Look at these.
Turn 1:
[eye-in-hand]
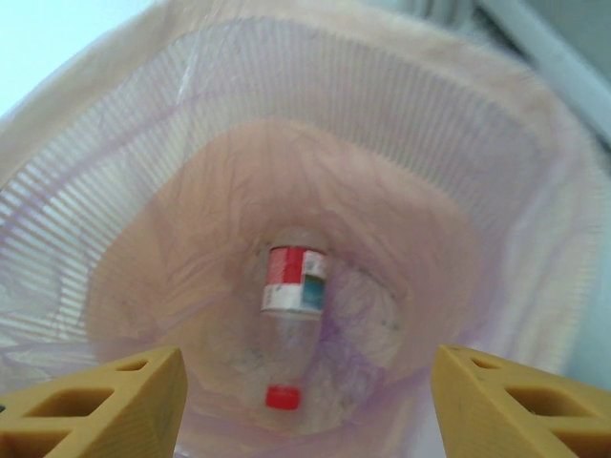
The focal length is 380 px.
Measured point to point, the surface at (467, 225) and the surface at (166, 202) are 8.8 inches apart.
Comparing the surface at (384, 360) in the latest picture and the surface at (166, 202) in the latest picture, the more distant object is the surface at (384, 360) in the latest picture.
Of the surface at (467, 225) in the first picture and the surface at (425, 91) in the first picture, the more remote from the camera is the surface at (467, 225) in the first picture.
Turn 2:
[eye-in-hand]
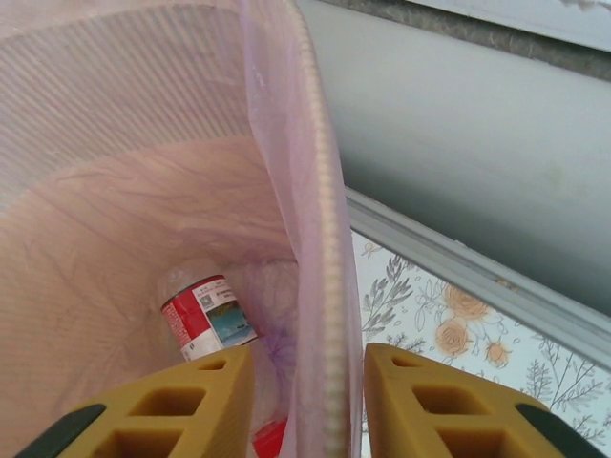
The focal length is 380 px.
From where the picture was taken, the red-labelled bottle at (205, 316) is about 12.3 inches away.
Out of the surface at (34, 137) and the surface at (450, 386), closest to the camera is the surface at (450, 386).
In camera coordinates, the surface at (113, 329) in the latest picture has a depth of 12.8 inches.
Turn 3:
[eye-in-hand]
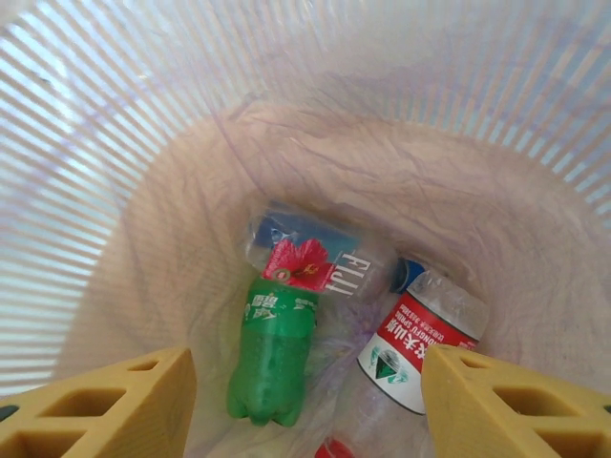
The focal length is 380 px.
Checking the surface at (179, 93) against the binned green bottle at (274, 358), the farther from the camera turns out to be the binned green bottle at (274, 358).
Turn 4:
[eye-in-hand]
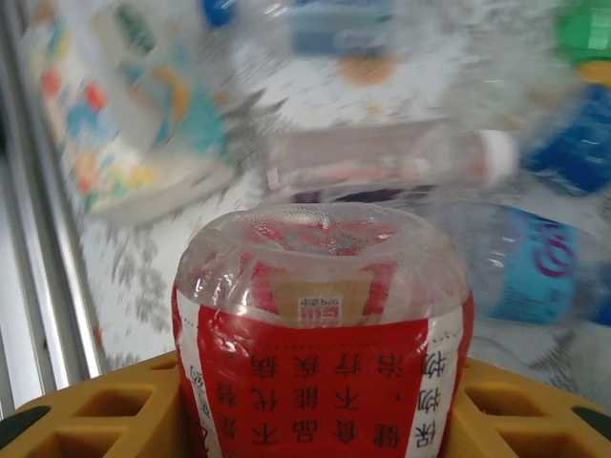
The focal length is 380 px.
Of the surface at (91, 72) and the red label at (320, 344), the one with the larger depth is the surface at (91, 72).
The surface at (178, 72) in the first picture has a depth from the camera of 9.2 inches.
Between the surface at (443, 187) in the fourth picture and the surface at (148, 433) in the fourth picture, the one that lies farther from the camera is the surface at (443, 187) in the fourth picture.
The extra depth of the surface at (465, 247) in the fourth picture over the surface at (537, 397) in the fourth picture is 6.6 inches.
